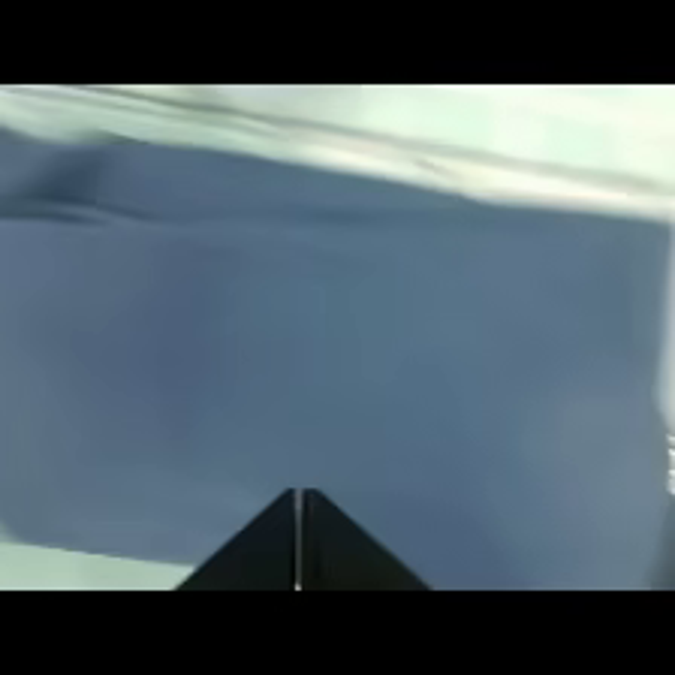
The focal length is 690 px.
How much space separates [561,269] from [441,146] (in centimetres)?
8.2

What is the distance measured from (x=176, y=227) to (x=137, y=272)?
0.03 metres

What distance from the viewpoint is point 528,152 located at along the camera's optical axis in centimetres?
31.1

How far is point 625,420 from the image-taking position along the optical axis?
345mm

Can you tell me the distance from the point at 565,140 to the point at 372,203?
8.8 centimetres

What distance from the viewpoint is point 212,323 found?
0.35 metres

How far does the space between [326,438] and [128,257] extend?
0.448 feet

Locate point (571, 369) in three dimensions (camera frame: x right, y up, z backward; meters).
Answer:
(0.137, 0.003, -0.340)

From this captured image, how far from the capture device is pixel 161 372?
1.178 ft

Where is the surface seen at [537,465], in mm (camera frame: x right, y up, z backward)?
(125, -46, -353)

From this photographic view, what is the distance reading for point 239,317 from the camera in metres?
0.35

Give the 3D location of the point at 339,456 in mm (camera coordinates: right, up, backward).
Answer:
(24, -43, -362)

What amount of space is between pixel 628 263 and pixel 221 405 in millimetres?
209

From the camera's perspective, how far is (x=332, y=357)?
0.35m

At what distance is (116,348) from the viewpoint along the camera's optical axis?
0.36 meters

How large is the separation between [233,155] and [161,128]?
0.04 meters

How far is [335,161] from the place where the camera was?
1.054 ft

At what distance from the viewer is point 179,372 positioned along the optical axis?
358mm
